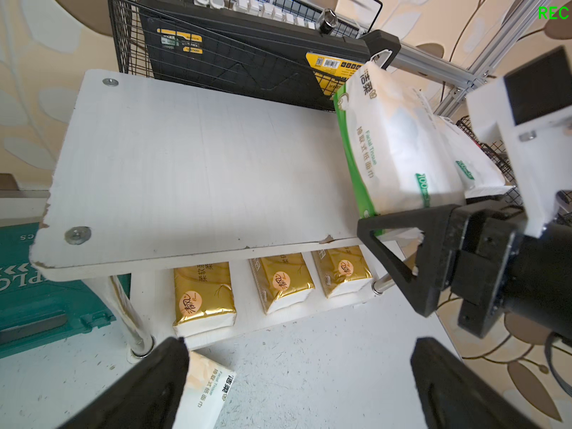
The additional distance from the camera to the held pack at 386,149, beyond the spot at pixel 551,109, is 6.8 centimeters.
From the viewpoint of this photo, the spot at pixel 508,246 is 11.9 centimeters away.
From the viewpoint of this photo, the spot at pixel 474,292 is 13.1 centimeters away.
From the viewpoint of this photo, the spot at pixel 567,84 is 11.3 centimeters away.
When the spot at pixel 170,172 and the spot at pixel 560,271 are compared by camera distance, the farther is the spot at pixel 170,172.
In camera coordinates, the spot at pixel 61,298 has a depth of 37.6 centimeters.
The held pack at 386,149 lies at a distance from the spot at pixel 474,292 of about 10.9 centimeters.
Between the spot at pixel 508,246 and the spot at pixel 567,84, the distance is 8.3 centimeters.
